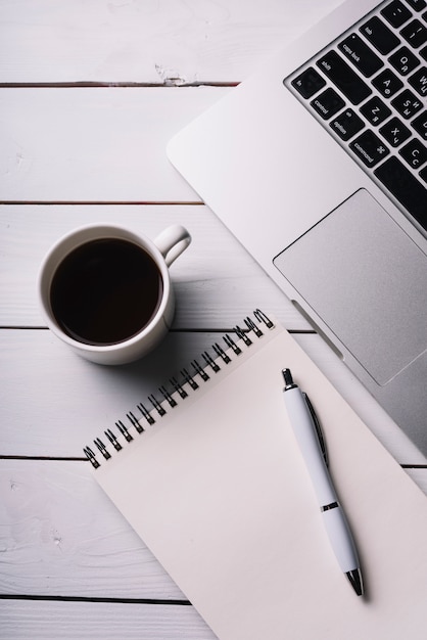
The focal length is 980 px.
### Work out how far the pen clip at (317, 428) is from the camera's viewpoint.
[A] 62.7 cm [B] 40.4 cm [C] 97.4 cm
A

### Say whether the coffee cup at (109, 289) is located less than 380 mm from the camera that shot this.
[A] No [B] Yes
A

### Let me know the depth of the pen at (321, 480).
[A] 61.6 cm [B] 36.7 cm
A

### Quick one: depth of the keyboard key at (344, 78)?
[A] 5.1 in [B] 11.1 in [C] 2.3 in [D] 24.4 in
D

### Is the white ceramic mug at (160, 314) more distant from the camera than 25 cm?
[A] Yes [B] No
A

